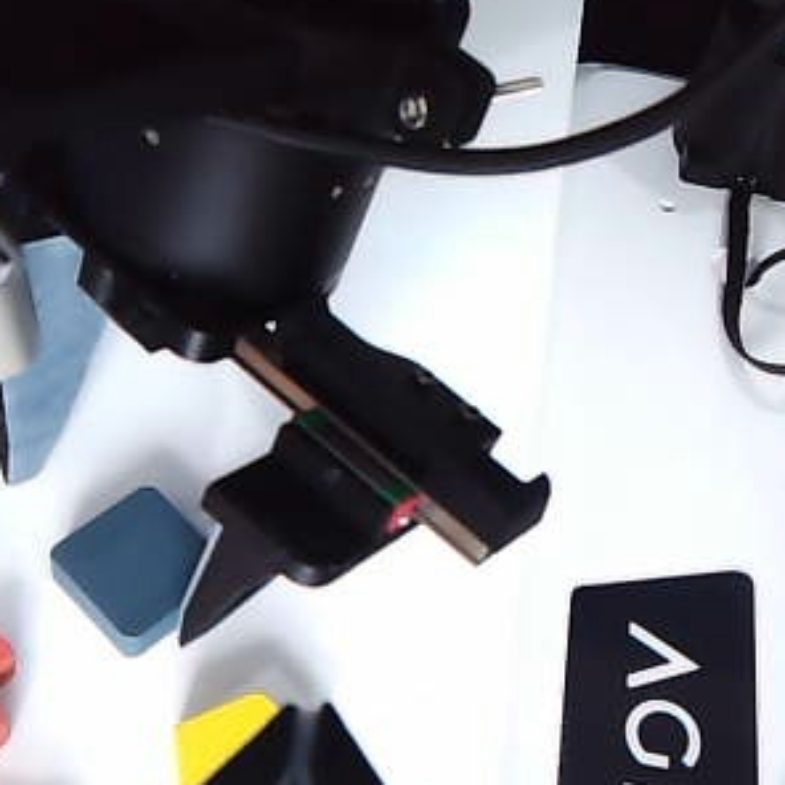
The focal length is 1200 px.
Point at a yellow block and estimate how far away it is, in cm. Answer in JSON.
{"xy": [210, 738], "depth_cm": 37.7}
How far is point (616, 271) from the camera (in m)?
0.620
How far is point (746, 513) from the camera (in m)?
0.557
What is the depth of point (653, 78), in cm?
69.5
